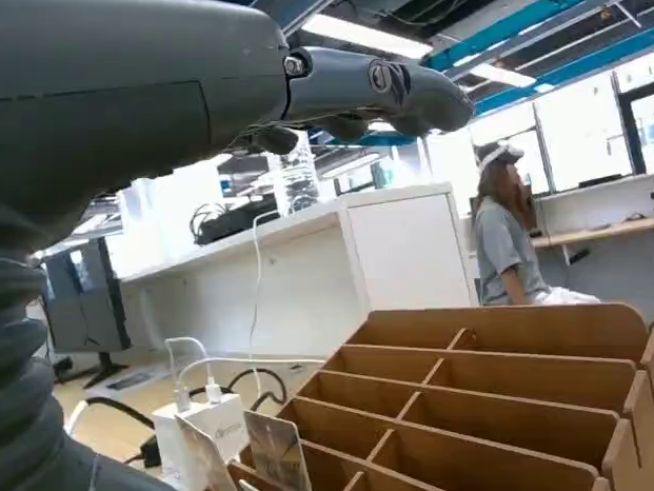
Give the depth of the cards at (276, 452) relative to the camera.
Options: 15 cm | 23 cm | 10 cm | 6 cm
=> 23 cm
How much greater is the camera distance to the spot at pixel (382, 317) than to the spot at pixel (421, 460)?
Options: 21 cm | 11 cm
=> 11 cm
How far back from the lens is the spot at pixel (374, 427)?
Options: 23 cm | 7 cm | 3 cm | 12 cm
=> 23 cm
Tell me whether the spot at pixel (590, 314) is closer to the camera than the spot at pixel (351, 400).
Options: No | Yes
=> Yes
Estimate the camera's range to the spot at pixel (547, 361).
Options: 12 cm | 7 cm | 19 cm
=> 19 cm
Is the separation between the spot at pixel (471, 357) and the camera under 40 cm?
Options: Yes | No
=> Yes
